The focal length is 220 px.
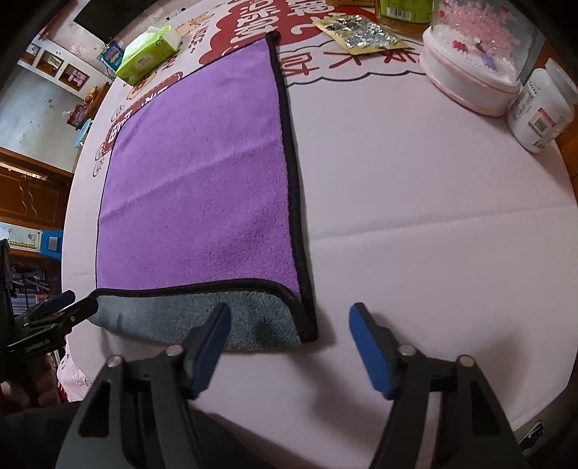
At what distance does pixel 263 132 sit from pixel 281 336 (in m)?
0.157

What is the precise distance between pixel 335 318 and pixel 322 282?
26 mm

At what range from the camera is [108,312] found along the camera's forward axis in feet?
0.618

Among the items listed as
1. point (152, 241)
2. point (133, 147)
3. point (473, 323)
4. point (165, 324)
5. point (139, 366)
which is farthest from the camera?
point (133, 147)

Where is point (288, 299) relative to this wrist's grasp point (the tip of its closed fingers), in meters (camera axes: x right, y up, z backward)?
(-0.002, 0.006, -0.002)

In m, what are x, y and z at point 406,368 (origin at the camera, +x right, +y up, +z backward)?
(0.042, -0.044, -0.064)

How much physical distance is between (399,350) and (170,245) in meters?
0.191

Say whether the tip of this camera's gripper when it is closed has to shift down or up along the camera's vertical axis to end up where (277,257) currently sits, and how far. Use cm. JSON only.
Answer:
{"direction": "up", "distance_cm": 3.0}

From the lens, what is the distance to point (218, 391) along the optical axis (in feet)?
0.512

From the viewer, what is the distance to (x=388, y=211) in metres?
0.137

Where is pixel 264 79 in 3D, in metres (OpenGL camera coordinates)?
(-0.026, 0.171, -0.176)

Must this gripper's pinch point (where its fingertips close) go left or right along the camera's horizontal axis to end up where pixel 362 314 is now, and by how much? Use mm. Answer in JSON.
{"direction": "right", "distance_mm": 34}

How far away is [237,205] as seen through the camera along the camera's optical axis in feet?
0.539

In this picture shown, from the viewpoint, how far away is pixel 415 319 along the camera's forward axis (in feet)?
0.407

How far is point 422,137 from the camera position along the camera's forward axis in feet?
0.439

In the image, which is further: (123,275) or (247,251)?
(123,275)

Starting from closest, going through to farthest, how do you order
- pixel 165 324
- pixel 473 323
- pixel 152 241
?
pixel 473 323 < pixel 165 324 < pixel 152 241

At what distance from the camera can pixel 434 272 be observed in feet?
0.407

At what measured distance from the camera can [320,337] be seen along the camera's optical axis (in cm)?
14.0

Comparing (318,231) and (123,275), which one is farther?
(123,275)

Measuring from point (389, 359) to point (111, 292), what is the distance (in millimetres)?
281

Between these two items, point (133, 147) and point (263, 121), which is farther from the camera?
point (133, 147)

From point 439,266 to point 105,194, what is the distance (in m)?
0.400

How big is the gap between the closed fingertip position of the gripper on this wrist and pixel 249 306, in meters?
0.032

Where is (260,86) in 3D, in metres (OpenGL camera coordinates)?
(-0.029, 0.161, -0.176)

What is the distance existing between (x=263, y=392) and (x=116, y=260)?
0.730 ft

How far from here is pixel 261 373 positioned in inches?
5.83
